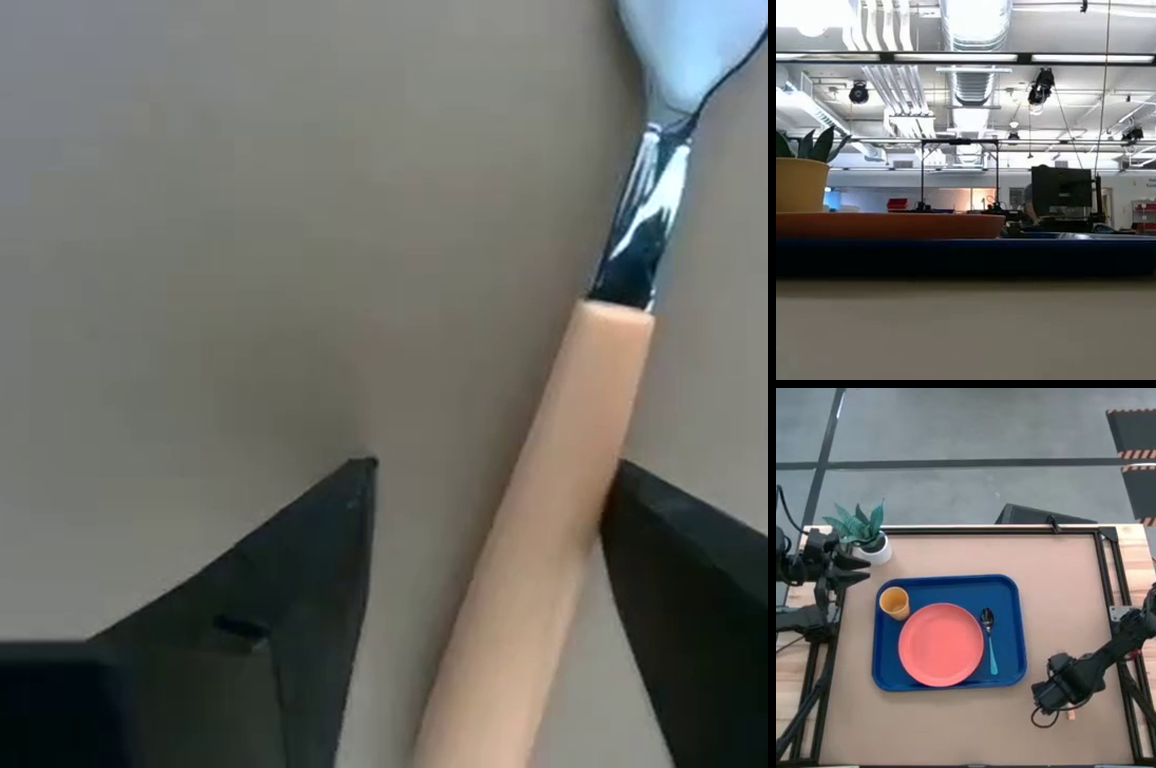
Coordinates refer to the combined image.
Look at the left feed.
> What's the distance from the claw tips to the fork at (565, 481), in mm? Roughly is fine. Just the number.
11
